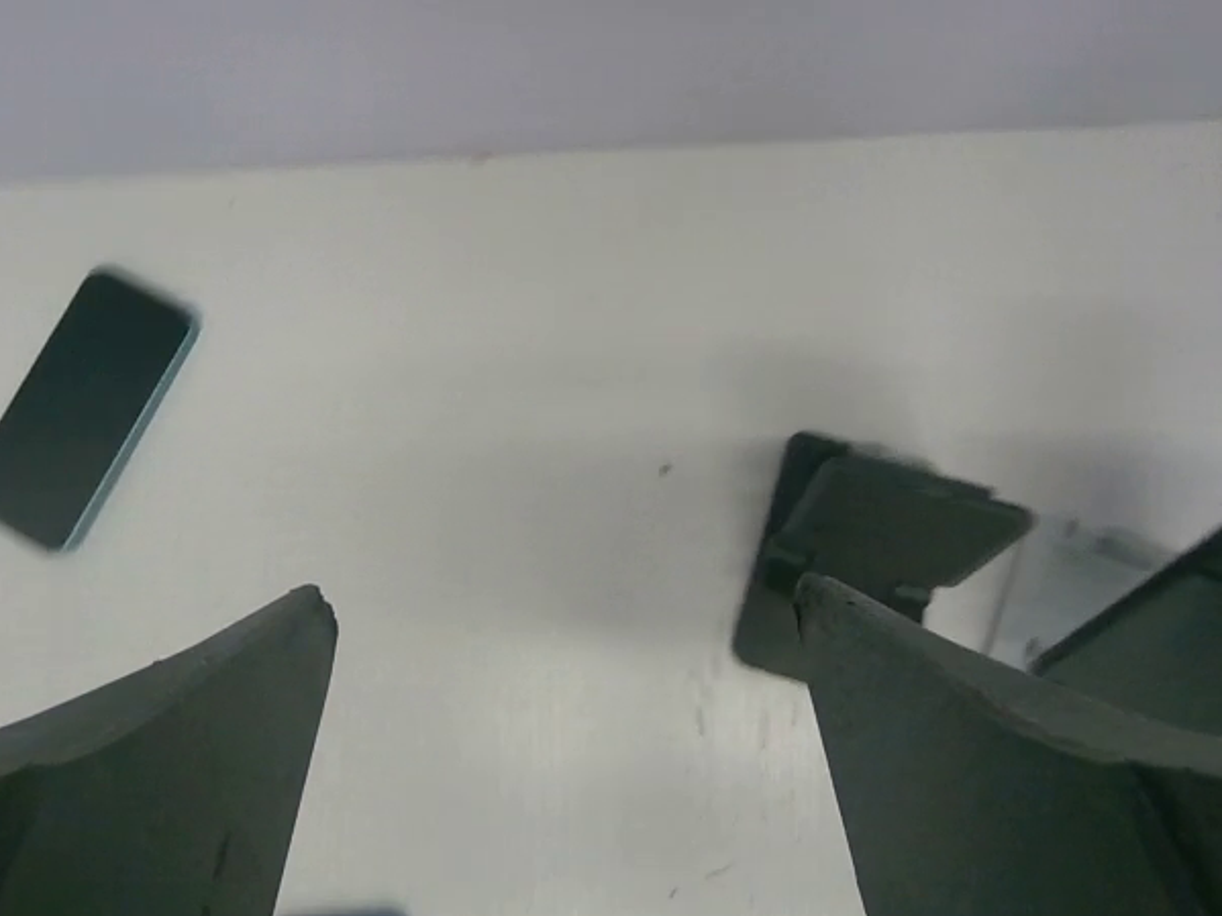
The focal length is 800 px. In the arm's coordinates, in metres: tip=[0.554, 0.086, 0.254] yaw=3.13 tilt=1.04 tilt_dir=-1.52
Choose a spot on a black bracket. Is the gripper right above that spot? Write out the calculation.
Black bracket: pixel (884, 525)
Going straight down, the gripper lands at: (622, 611)
Gap right in the image ≈ 0.096 m
Gap up in the image ≈ 0.028 m
Image right, in the arm's axes = (cos(yaw), sin(yaw)) = (cos(3.13), sin(3.13)) = (-1.000, 0.012)
Image up, in the arm's axes = (-sin(yaw), cos(yaw)) = (-0.012, -1.000)
Move = gap right × image right + gap up × image up = 0.096 × (-1.000, 0.012) + 0.028 × (-0.012, -1.000) = (-0.096, -0.027) m
Target = tip + move = (0.554, 0.086) + (-0.096, -0.027) = (0.458, 0.059) m
Distance to move = √((-0.096)² + (-0.027)²) = 0.100 m
Lined up (within 0.02 m)? 0.100 ≥ 0.02, so no
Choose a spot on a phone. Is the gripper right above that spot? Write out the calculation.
Phone: pixel (45, 470)
Going straight down, the gripper lands at: (622, 611)
Gap right in the image ≈ -0.297 m
Gap up in the image ≈ 0.073 m
Image right, in the arm's axes = (cos(yaw), sin(yaw)) = (cos(3.13), sin(3.13)) = (-1.000, 0.012)
Image up, in the arm's axes = (-sin(yaw), cos(yaw)) = (-0.012, -1.000)
Move = gap right × image right + gap up × image up = -0.297 × (-1.000, 0.012) + 0.073 × (-0.012, -1.000) = (0.296, -0.077) m
Target = tip + move = (0.554, 0.086) + (0.296, -0.077) = (0.850, 0.009) m
Distance to move = √(0.296² + (-0.077)²) = 0.306 m
Lined up (within 0.02 m)? 0.306 ≥ 0.02, so no
